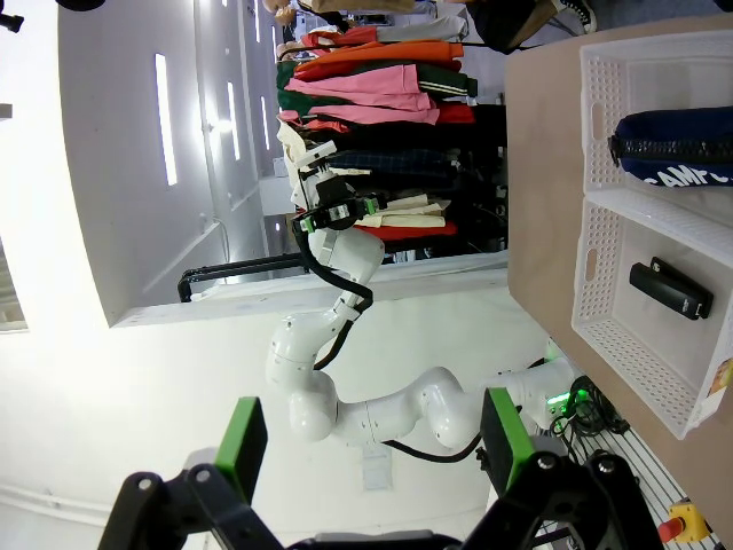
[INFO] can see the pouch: Yes
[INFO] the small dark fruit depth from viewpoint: Not visible
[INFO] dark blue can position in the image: No dark blue can in this image
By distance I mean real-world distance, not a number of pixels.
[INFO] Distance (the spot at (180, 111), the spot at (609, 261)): 323 cm
